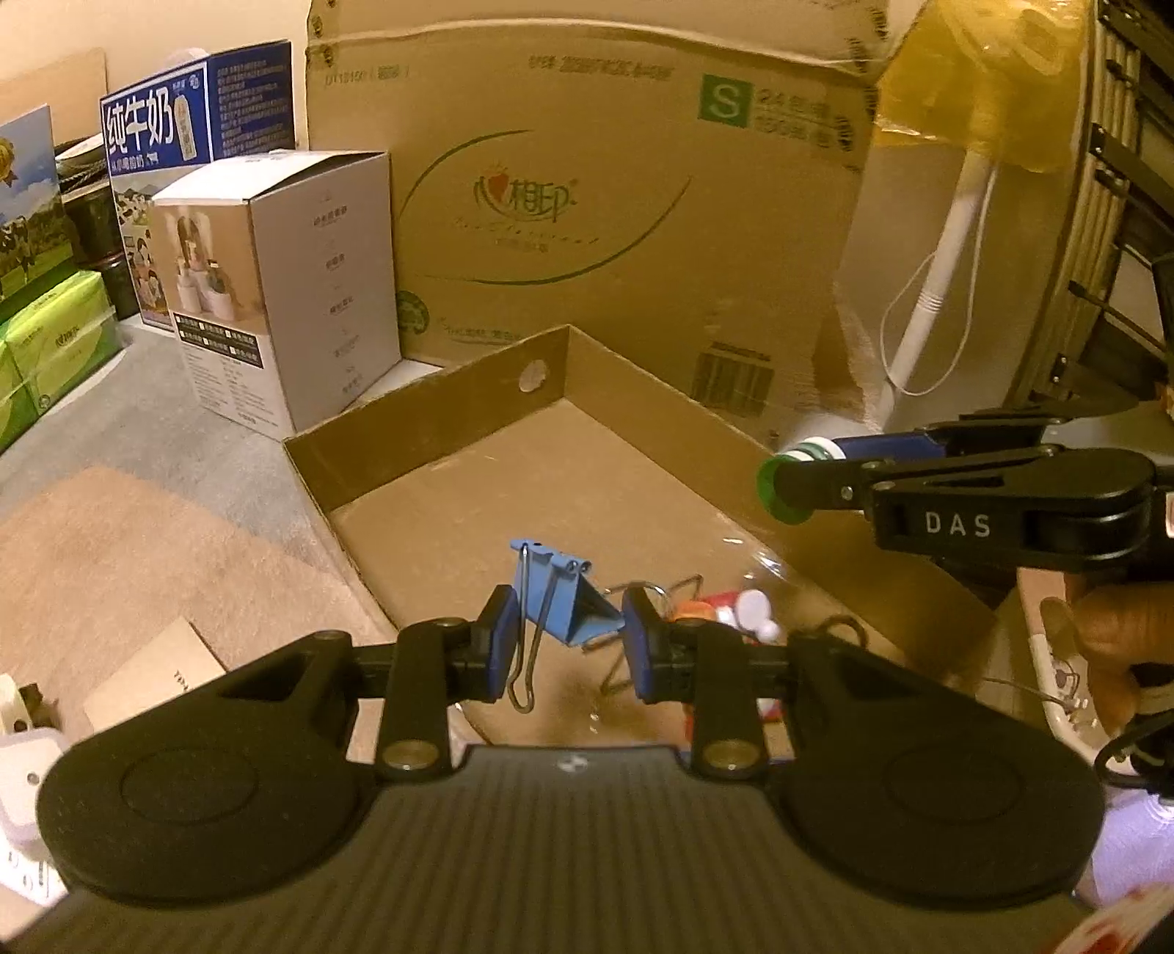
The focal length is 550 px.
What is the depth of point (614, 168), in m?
0.297
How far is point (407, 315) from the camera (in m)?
0.422
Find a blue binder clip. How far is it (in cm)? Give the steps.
Pixel: (577, 610)
Edges: (527, 539), (589, 641)
Apparent size = √((589 - 527)² + (641 - 539)²) = 119 px
Physical size ≈ 3.4 cm
Depth = focal length · physical size / apparent size = 550 · 3.4 / 119 = 15.7 cm
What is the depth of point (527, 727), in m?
0.233
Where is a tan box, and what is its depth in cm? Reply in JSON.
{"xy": [275, 246], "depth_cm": 27.0}
